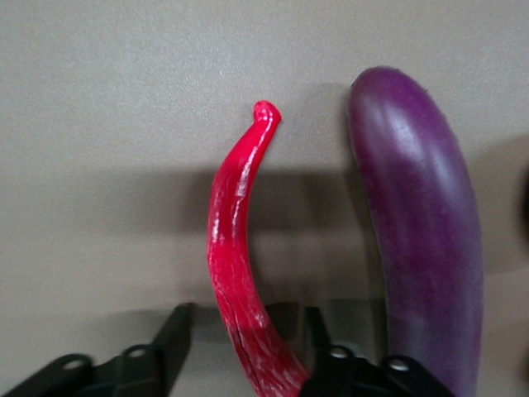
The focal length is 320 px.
**is the robot hand on the right or left of the purple eggplant in this shot?**
left

**Please say whether the purple eggplant appears left or right of the red chili pepper in the photo.**
right

**Compared with the red chili pepper, is the purple eggplant down or up in the picture?**
up

